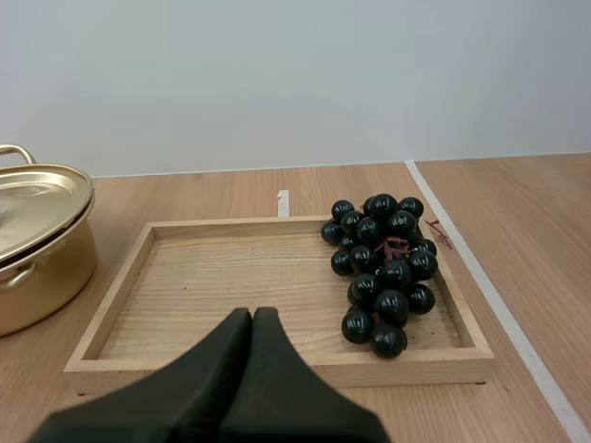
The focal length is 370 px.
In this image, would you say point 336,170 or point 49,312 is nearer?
point 49,312

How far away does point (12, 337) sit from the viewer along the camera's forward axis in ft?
0.900

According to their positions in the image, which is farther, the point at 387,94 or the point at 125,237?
the point at 387,94

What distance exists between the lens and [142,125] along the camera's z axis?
0.448 metres

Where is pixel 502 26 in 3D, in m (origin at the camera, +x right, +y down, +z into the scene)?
(0.222, -0.210, 0.393)

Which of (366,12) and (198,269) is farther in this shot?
(366,12)

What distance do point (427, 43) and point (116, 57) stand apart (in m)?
0.341

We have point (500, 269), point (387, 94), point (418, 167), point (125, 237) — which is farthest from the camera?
point (418, 167)

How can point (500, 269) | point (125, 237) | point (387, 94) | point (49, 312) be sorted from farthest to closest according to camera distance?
1. point (387, 94)
2. point (125, 237)
3. point (500, 269)
4. point (49, 312)

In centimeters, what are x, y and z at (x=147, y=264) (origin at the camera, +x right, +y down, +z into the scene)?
(-13.1, 3.8, 32.4)

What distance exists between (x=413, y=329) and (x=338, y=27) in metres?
0.315

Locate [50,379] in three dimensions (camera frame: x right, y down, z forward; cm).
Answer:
(-16.4, 10.6, 24.4)

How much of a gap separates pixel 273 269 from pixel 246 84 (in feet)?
0.755

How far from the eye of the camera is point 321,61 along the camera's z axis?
41.0 cm

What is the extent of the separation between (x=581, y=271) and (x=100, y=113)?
519 mm

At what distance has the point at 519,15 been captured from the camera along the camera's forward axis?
38.8 centimetres

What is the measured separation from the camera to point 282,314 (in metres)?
0.270

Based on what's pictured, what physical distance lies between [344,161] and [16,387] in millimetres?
392

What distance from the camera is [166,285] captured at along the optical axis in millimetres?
301

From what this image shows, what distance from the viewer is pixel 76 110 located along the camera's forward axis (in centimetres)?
43.6

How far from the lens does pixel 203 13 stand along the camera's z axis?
0.380 meters

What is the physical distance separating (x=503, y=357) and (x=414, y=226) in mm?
105

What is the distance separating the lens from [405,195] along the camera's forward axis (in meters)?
0.414
